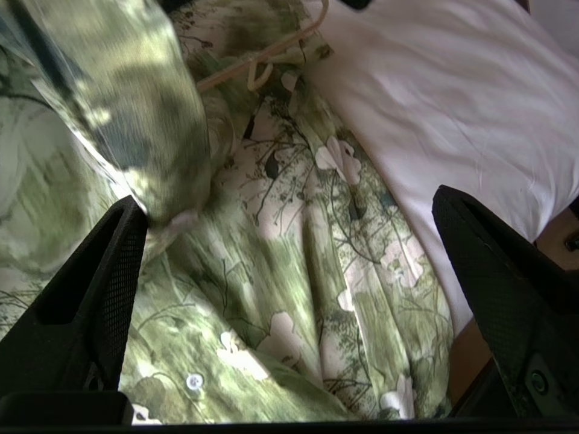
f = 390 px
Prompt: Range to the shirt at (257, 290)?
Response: Approx. 312 millimetres

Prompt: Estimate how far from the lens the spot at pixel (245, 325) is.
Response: Approx. 307 millimetres

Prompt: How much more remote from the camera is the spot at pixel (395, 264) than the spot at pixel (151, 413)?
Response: Approx. 79 millimetres

